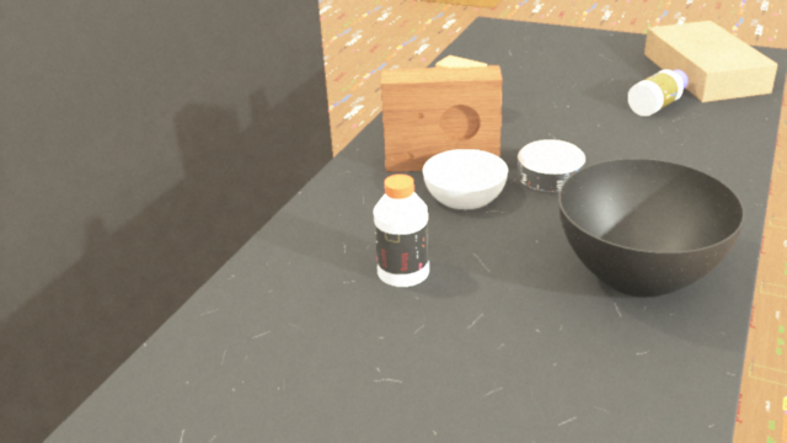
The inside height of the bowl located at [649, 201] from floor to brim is 91 mm.
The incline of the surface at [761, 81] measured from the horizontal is 90 deg.
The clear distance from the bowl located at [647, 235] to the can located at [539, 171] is 101 mm.
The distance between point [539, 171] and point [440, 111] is 148 mm.
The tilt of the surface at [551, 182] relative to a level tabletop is 90 deg.
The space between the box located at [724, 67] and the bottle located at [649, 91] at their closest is 15 mm.
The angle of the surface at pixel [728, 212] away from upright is 14 deg.
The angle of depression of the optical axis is 33 deg.
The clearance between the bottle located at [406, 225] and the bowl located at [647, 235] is 139 mm.
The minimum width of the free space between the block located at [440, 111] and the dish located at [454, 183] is 12 mm.
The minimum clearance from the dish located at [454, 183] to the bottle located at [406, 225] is 97 mm.
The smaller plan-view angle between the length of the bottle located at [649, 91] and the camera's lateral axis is 43 deg.
